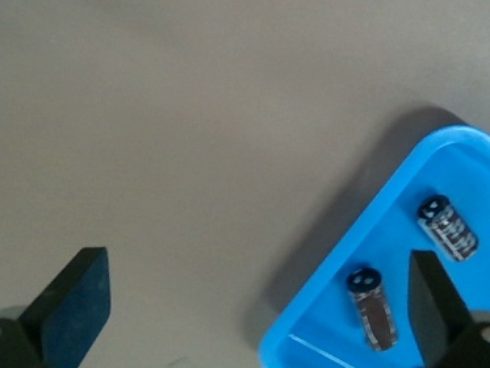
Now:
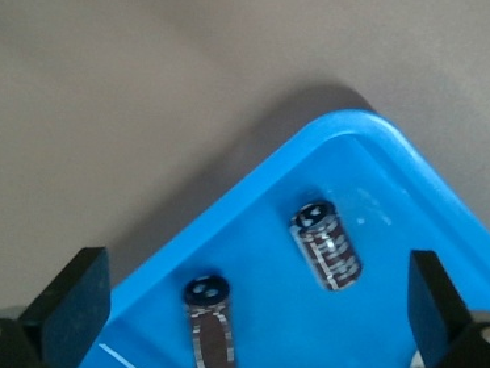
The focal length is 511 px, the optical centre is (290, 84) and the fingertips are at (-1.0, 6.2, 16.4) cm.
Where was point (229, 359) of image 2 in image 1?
[391, 328]
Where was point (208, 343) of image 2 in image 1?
[374, 319]
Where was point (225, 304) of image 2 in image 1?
[380, 287]
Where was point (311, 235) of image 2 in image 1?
[436, 223]
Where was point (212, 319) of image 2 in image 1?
[373, 300]
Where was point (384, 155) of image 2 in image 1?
[479, 154]
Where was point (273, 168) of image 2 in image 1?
[400, 181]
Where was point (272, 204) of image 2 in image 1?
[400, 207]
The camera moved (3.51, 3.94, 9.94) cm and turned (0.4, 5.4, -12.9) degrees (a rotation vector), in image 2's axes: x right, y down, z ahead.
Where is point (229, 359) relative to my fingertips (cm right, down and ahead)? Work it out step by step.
In image 1: (391, 328)
Lens distortion: small
Corrected for the turn = (391, 328) rotated by (-0.4, -5.4, 12.9) degrees = (286, 341)
Parallax in x = 286 − 229 = 57 px
Pixels from centre = 286 − 290 = -4 px
Depth = (focal length × move right − pixels from centre × move ahead) ÷ parallax = (511 × 3.51 − (-4) × 9.94) ÷ 57 = (1793.61 − (-39.76)) ÷ 57 = 1833.37 ÷ 57 = 32.2 cm
Right of the camera = (x − centre x) × depth ÷ focal length = (229 − 290) × 32.2 ÷ 511 = -3.8 cm
Down from the camera = (y − centre y) × depth ÷ focal length = (359 − 84) × 32.2 ÷ 511 = 17.3 cm
Offset = (right, down, depth) − fingertips = (-3.8, 17.3, 32.2) − (-1.0, 6.2, 16.4) = (-2.8, 11.1, 15.8) cm
Is that point where the fingertips would close? no
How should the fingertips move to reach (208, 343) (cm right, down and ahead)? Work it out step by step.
In image 1: (374, 319)
Lens distortion: small
Corrected for the turn = (374, 319) rotated by (-0.4, -5.4, 12.9) degrees = (271, 329)
Parallax in x = 271 − 208 = 63 px
Pixels from centre = 271 − 290 = -19 px
Depth = (focal length × move right − pixels from centre × move ahead) ÷ parallax = (511 × 3.51 − (-19) × 9.94) ÷ 63 = (1793.61 − (-188.86)) ÷ 63 = 1982.47 ÷ 63 = 31.5 cm
Right of the camera ≈ -5.1 cm
Down from the camera ≈ 16.2 cm
Offset = (right, down, depth) − fingertips = (-5.1, 16.2, 31.5) − (-1.0, 6.2, 16.4) = (-4.1, 10.0, 15.1) cm
Is that point where the fingertips would close? no
